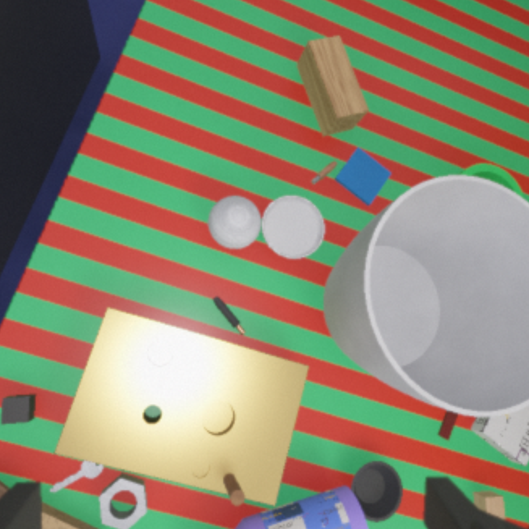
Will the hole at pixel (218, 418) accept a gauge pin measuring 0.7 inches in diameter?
Yes

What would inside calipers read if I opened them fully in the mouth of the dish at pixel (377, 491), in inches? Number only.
2.0

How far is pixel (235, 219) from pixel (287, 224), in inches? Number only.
3.4

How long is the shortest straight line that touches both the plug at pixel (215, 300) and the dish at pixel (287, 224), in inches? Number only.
3.0

